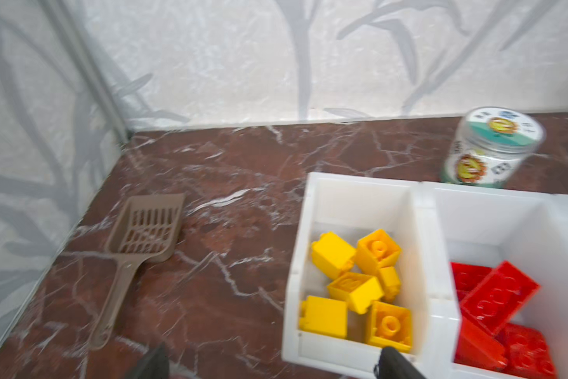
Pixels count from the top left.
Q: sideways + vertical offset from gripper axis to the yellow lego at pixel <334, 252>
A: right: 7.0 cm; down: 8.0 cm
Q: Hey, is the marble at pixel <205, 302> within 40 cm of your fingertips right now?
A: yep
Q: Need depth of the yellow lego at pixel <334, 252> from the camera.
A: around 29.0 cm
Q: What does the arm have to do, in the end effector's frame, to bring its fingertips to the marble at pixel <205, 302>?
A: left: 7.7 cm; down: 13.5 cm; forward: 16.4 cm
